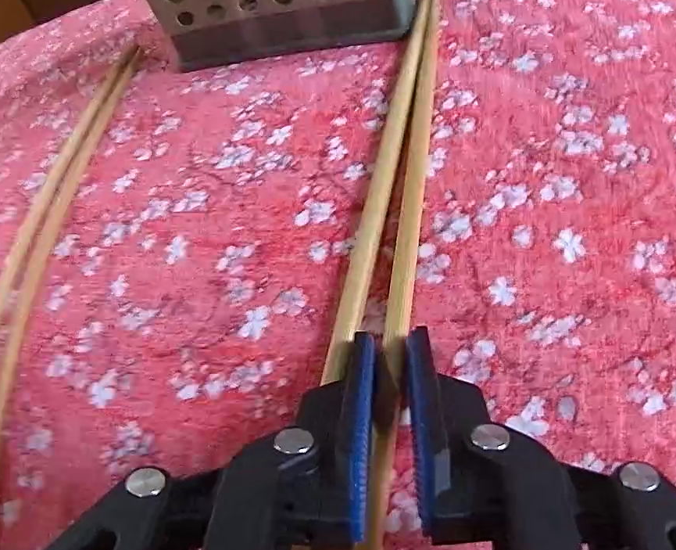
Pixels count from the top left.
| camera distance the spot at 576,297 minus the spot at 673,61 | -0.035 m |
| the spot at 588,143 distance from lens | 0.149 m |
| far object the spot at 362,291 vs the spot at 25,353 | the spot at 25,353 |
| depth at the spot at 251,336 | 0.145 m |
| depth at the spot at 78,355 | 0.158 m |
